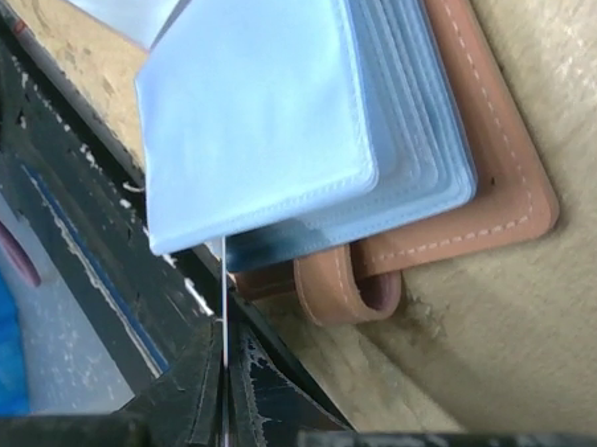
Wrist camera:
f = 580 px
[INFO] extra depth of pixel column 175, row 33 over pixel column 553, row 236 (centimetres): 3.6
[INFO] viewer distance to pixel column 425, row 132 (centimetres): 10.0
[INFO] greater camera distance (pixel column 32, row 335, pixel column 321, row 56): pixel column 32, row 335
